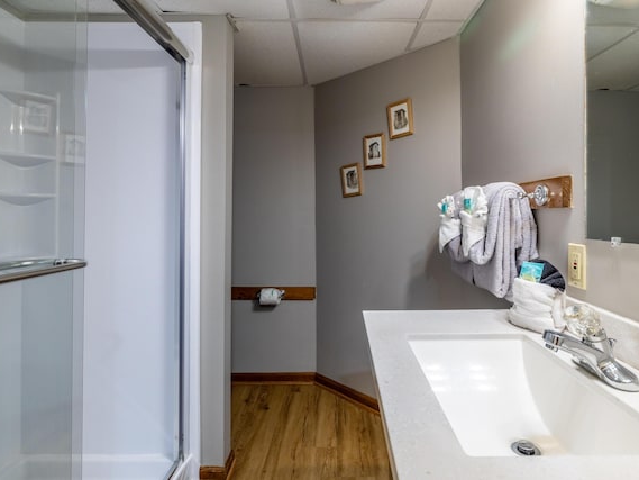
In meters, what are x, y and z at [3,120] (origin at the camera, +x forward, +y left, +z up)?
(1.36, 1.29, 0.49)

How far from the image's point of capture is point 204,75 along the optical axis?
1.57m

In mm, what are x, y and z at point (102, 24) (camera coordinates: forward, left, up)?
(1588, 1038, 1034)

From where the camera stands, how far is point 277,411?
2.12m

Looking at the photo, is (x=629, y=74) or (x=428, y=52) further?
(x=428, y=52)

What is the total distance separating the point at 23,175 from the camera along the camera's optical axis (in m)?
1.32

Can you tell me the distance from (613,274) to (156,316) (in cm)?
175

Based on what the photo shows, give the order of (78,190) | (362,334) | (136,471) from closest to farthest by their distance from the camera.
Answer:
(78,190) < (136,471) < (362,334)

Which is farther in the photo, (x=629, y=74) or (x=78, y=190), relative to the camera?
(x=78, y=190)

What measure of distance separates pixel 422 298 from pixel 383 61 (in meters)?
1.46

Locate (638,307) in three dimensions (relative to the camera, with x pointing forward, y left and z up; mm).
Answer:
(711, -708, -150)

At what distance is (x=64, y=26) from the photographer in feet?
4.40

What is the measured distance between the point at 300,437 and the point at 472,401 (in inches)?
53.8

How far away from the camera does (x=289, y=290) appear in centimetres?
246

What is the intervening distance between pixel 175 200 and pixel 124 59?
72 centimetres

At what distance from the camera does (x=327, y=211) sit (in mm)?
2367

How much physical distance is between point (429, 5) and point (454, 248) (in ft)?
3.69

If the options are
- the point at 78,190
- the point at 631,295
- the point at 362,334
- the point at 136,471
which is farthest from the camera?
the point at 362,334

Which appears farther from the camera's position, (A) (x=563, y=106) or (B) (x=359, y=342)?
(B) (x=359, y=342)

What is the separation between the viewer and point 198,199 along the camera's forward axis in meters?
1.56

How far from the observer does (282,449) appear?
177 cm

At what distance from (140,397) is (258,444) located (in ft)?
2.21

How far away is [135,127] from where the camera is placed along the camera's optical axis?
161cm
